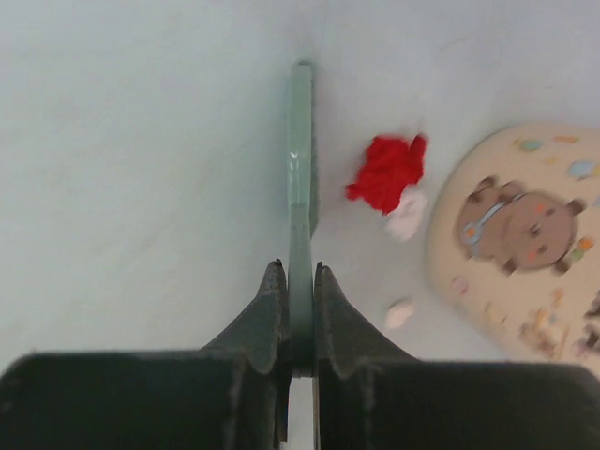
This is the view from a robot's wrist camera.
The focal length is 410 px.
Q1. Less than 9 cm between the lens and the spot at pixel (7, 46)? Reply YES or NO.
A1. NO

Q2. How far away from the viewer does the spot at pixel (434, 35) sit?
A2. ~29.4 cm

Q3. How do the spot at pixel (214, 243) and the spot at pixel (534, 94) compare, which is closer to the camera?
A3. The spot at pixel (214, 243)

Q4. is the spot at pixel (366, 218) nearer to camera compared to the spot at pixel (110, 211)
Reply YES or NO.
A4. NO

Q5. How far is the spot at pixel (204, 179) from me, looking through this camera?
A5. ~24.8 cm

